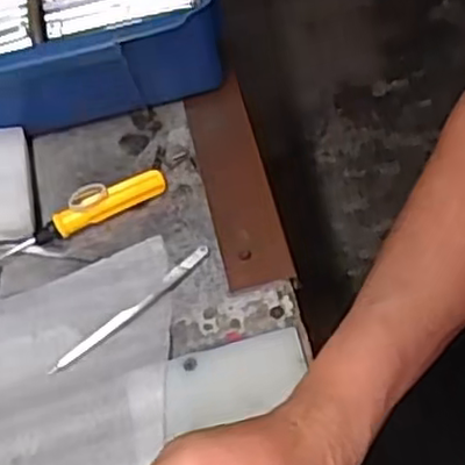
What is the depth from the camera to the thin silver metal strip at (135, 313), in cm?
43.8
